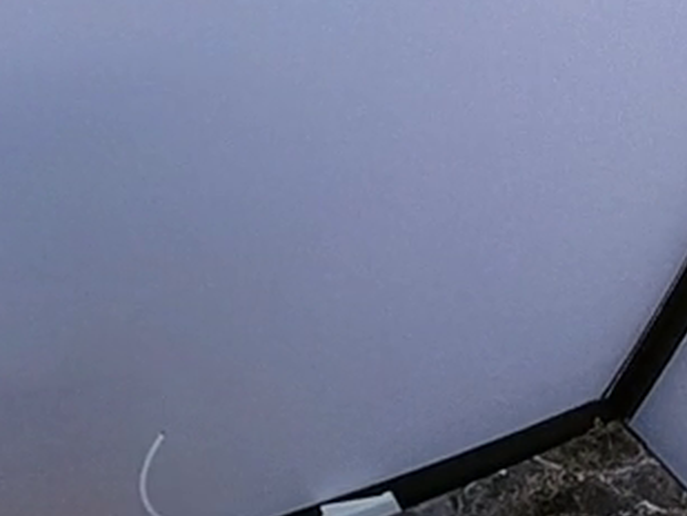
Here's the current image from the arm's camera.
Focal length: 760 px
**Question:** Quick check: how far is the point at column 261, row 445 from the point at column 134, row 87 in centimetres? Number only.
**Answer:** 24.8

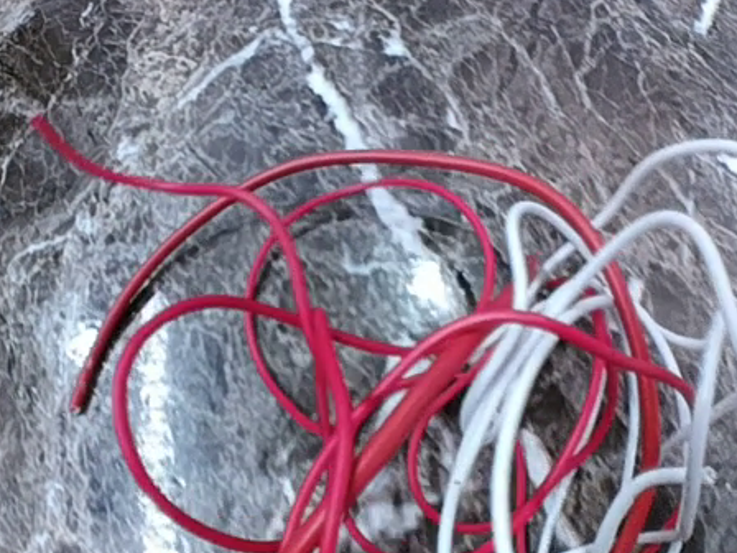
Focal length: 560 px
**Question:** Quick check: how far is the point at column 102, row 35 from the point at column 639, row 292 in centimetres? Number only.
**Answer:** 18.6

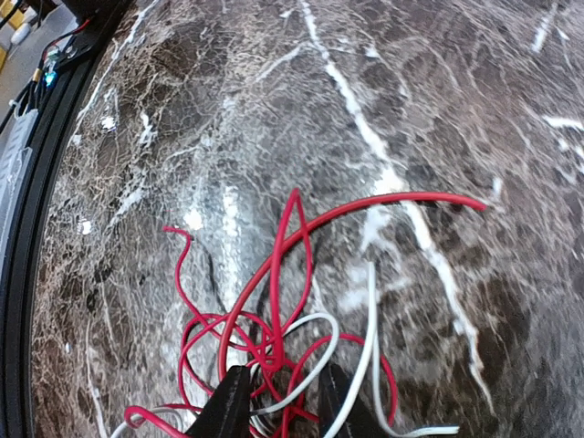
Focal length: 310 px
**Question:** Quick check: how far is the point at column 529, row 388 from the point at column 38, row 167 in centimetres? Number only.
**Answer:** 32.8

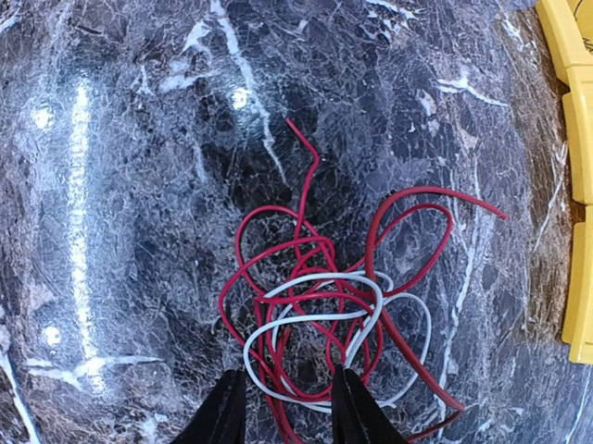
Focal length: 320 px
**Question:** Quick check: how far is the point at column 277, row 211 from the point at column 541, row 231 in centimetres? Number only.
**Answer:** 19.9

